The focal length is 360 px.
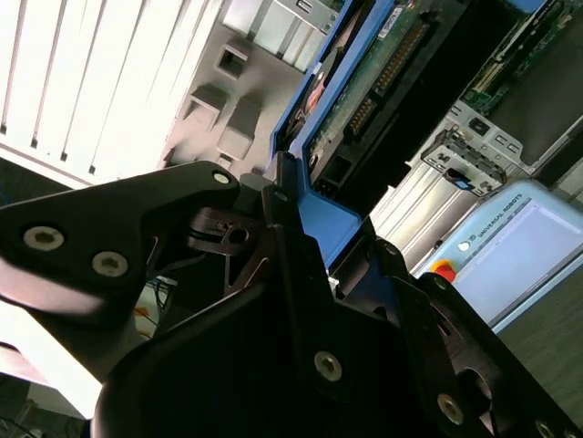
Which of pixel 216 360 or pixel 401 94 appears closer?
pixel 216 360

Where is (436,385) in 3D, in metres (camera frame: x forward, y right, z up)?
(0.075, 0.031, -0.035)

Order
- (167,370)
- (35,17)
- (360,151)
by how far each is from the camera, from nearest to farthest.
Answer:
(167,370) → (360,151) → (35,17)

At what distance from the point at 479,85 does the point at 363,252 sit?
15.80 inches

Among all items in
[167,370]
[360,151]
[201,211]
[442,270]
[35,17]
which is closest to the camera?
[167,370]

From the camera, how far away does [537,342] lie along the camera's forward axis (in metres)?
1.98

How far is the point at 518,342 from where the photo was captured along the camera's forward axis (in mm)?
1990

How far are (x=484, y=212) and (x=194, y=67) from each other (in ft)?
1.41

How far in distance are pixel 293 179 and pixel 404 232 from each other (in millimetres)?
462

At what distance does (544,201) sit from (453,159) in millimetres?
236

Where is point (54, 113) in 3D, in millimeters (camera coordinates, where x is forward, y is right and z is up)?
(471, -313, 136)

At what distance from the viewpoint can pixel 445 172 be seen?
0.38 meters

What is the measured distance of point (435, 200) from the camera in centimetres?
53.8

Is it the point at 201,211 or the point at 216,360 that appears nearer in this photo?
the point at 216,360

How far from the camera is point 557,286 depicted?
5.772 feet

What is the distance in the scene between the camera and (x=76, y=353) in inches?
2.49

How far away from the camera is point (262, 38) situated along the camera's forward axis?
0.42 m

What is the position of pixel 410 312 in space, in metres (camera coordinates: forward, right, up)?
(0.093, 0.031, -0.025)

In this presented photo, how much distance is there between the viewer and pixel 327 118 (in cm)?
15.7

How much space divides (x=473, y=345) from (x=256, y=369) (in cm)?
6.9

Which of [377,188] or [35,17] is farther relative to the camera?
[35,17]

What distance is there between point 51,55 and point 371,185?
0.48 metres

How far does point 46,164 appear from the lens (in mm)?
507
